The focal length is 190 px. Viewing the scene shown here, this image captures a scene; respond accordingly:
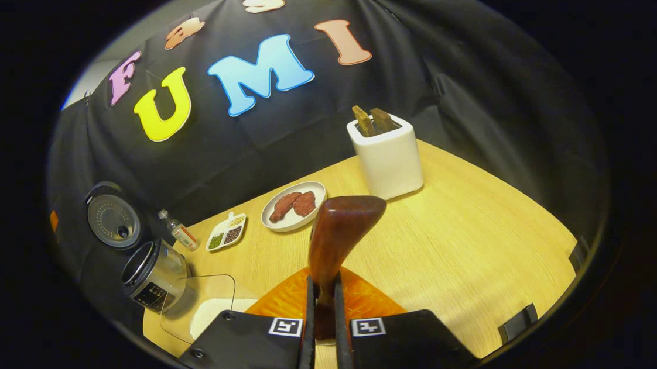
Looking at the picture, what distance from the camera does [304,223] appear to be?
1.417 ft

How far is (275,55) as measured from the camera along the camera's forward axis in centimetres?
56.2

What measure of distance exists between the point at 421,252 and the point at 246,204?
0.641m

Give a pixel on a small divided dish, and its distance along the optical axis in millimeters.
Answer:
[225, 231], 540 millimeters

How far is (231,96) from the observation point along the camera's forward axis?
0.596 m

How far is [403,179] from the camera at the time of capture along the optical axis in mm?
355

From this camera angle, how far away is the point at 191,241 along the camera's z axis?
525mm

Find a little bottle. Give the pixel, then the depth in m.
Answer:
[180, 230], 0.495 m

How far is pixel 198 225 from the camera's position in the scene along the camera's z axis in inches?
28.10

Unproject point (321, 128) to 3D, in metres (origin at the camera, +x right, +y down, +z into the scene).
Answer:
(-0.029, -0.262, 0.743)

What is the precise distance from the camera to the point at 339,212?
0.268 feet

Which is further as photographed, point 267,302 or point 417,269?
point 417,269

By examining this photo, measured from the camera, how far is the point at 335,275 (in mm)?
104

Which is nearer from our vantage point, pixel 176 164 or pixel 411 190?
pixel 411 190

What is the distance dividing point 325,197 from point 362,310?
40.5cm

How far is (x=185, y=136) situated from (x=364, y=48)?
888 mm

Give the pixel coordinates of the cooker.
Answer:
(151,272)

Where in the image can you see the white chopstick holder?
[387, 158]

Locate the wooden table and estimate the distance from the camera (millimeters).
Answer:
(476,254), 199 millimeters

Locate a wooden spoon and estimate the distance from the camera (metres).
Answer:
[345,223], 0.083 metres

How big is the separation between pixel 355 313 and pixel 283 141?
737 millimetres

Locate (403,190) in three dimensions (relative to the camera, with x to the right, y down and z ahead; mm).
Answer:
(157, 13, 372)

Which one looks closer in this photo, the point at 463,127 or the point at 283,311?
the point at 283,311
